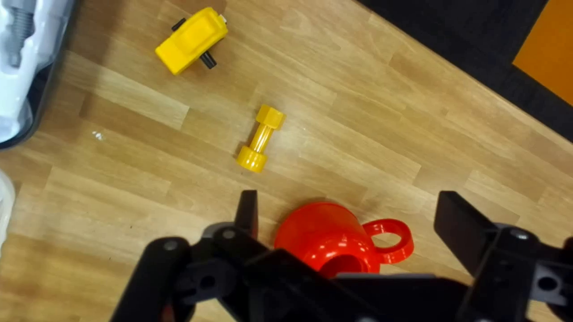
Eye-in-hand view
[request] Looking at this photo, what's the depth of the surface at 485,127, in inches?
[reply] 16.3
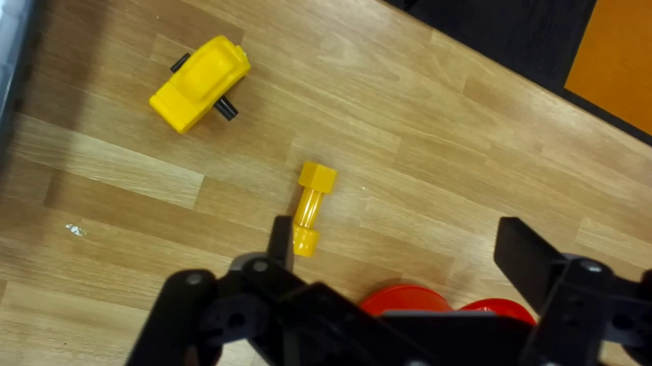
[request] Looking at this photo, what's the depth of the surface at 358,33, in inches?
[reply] 11.5
